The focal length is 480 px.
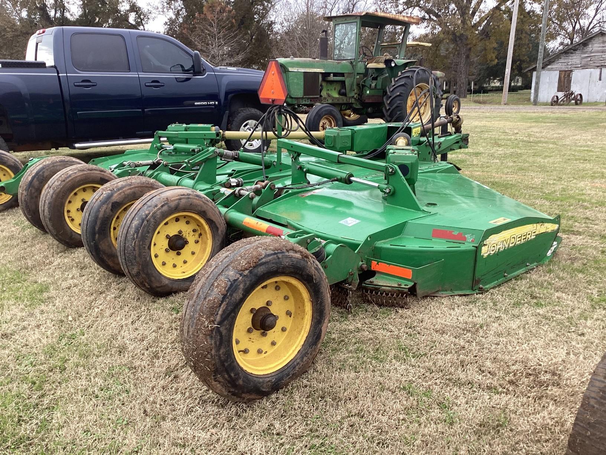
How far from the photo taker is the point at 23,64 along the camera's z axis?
632 cm

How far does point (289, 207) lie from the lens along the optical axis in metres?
3.72

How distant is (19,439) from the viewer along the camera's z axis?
2.05m

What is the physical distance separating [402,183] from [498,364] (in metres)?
1.44

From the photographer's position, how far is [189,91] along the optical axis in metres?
7.35

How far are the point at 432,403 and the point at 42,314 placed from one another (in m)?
2.48

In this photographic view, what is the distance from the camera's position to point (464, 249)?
3.04m

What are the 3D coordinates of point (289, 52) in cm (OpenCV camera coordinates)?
(-77, -1025, 2786)

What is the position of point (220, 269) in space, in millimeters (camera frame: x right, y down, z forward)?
(-359, 182, 2076)

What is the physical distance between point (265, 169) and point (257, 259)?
2.79 metres

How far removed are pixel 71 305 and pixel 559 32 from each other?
48.9 meters

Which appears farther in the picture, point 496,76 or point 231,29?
point 496,76

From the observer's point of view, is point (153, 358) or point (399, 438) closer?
point (399, 438)

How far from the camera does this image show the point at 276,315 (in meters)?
2.31

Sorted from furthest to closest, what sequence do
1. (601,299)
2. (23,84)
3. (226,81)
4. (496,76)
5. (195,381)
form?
1. (496,76)
2. (226,81)
3. (23,84)
4. (601,299)
5. (195,381)

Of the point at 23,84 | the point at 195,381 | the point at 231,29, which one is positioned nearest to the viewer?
the point at 195,381

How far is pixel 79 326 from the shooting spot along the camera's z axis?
2.97 meters

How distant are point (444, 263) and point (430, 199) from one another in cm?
94

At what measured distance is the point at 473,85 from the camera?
148 ft

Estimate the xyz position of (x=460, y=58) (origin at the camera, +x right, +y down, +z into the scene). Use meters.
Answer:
(11.14, -11.95, 33.62)

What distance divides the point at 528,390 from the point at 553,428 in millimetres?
266

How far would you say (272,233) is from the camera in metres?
2.88

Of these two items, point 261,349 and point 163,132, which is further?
point 163,132
